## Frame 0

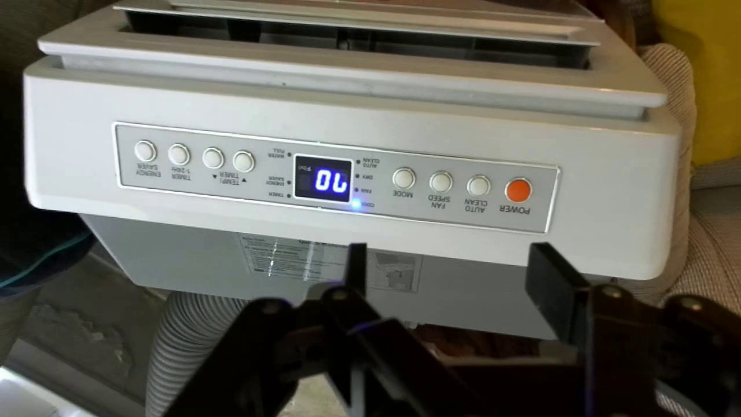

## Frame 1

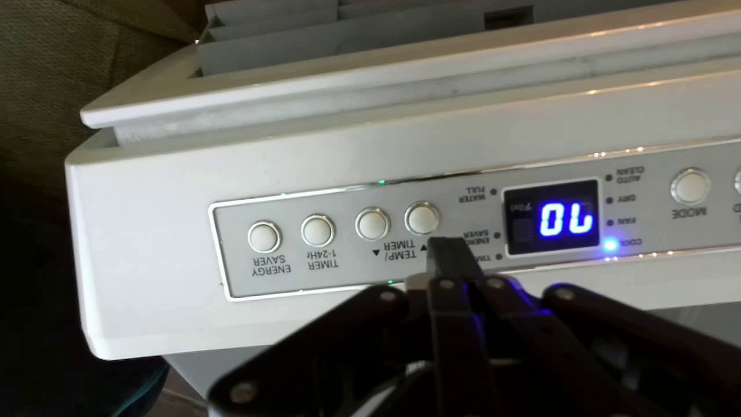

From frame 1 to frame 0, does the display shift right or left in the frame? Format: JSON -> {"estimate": "left"}
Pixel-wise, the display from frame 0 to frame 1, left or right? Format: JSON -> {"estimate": "right"}
